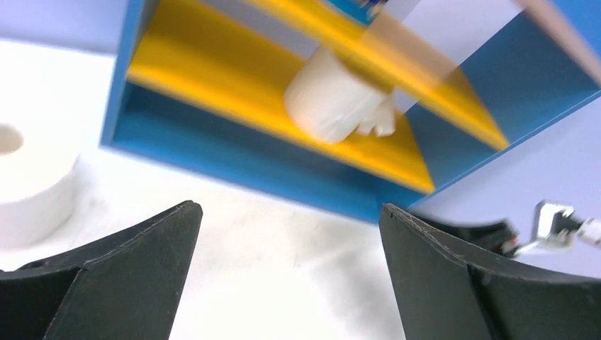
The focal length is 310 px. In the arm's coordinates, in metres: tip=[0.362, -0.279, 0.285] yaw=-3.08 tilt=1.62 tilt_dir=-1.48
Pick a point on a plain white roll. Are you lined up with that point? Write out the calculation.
Plain white roll: pixel (333, 103)
Where the gripper would land if it went straight down: (150, 337)
Gap right in the picture ~ 0.090 m
Gap up in the picture ~ 0.230 m
Picture right, in the arm's axes = (cos(yaw), sin(yaw)) = (cos(-3.08), sin(-3.08)) = (-0.998, -0.062)
Picture up, in the arm's axes = (-sin(yaw), cos(yaw)) = (0.062, -0.998)
Move = gap right * picture right + gap up * picture up = 0.090 * (-0.998, -0.062) + 0.230 * (0.062, -0.998) = (-0.076, -0.235) m
Target = tip + move = (0.362, -0.279) + (-0.076, -0.235) = (0.286, -0.514) m
Length of the move = sqrt((-0.076)**2 + (-0.235)**2) = 0.247 m
Lined up (within 0.02 m)? 0.247 >= 0.02, so no
